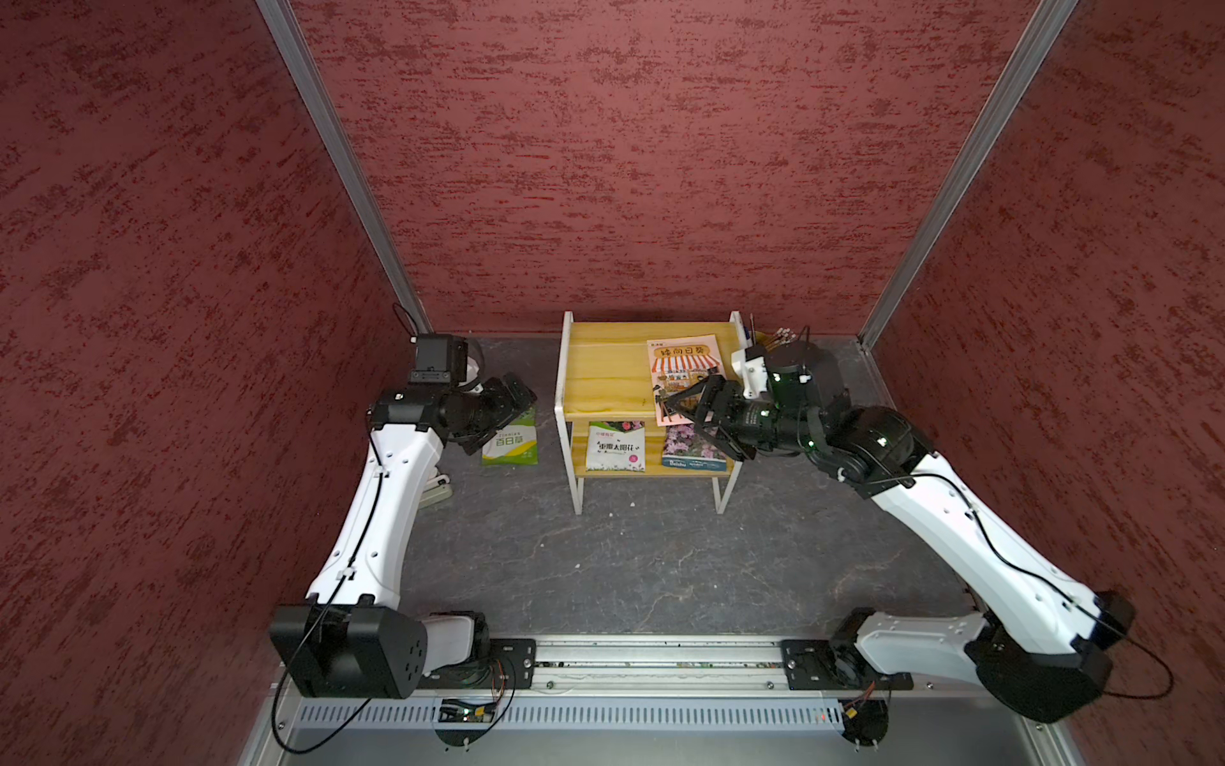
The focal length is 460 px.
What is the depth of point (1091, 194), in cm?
67.7
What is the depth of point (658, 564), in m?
0.862
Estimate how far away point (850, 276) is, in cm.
112.3
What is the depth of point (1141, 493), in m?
0.605
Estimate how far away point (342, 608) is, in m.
0.392
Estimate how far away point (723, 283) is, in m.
1.138
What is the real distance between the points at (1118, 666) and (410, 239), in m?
1.426
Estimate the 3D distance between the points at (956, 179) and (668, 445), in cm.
77.5
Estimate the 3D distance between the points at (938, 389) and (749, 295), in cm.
46.5
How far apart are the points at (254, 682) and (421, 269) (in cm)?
83.4
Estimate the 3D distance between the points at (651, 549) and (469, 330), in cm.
76.9
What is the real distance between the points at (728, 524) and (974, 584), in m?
0.507
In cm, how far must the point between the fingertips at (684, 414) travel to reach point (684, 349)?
13.2
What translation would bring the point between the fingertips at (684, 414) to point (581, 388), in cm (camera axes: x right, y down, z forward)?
-15.1, -3.7, 4.0
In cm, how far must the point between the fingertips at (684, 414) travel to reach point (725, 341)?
17.6
